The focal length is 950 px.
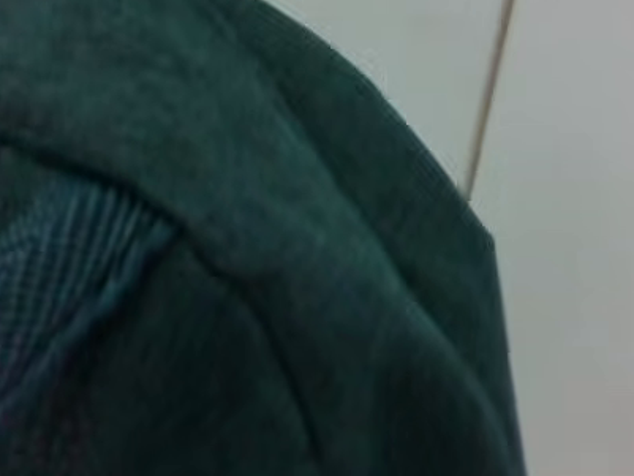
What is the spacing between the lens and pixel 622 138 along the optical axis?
32.0 cm

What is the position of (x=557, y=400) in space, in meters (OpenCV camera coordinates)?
(0.085, 0.058, 0.342)

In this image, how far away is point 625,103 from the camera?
318 millimetres

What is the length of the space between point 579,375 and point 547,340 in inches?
0.62

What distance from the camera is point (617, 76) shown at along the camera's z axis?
31.9 cm

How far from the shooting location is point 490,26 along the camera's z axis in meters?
0.346

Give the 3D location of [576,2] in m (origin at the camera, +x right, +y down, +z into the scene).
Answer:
(0.087, -0.080, 0.324)

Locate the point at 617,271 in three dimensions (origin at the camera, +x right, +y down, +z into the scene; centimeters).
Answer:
(10.1, 1.1, 32.5)

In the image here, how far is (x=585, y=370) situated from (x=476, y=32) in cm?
12.7

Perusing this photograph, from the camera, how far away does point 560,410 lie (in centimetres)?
34.1

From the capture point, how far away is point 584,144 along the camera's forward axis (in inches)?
12.89

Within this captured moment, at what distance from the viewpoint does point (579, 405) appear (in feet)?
1.107

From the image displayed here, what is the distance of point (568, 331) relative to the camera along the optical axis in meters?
0.337

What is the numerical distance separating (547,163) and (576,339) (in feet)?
0.204

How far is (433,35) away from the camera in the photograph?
14.23 inches
